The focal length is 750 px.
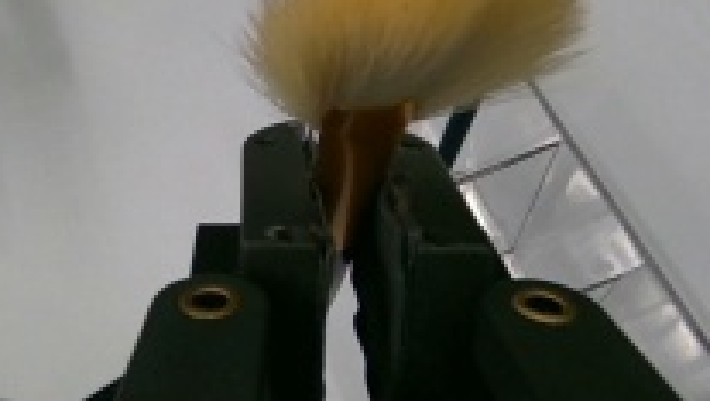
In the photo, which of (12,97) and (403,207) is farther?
(12,97)

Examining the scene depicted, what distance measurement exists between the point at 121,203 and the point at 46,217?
0.037 metres

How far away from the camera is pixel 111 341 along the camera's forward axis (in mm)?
318

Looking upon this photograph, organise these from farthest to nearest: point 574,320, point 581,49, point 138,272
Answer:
point 581,49
point 138,272
point 574,320

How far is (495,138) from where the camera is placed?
297mm

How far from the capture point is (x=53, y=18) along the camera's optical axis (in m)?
0.390

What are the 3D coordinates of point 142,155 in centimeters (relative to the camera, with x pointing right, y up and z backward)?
(-10.4, 2.1, -35.4)

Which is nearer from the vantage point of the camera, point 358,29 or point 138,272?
point 358,29

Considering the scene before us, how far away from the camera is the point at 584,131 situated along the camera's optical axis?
1.157 feet

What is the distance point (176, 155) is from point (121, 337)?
8.9cm

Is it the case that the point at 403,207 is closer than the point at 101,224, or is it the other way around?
the point at 403,207

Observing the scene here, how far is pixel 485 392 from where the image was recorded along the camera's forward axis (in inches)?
3.03

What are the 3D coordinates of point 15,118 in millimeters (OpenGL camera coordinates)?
(-176, 42, -365)

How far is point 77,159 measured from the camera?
1.163 feet

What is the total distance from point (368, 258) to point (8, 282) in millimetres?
288

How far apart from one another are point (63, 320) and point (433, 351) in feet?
0.921

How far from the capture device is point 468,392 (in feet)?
0.264

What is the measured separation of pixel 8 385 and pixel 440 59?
29.4 cm

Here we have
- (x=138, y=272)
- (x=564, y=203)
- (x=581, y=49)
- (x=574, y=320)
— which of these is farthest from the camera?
(x=581, y=49)

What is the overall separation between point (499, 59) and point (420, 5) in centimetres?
1.1

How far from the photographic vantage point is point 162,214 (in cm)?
34.1

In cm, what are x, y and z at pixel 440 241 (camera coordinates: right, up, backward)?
(0.9, -0.4, -7.9)

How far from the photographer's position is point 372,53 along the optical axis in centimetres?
8.1
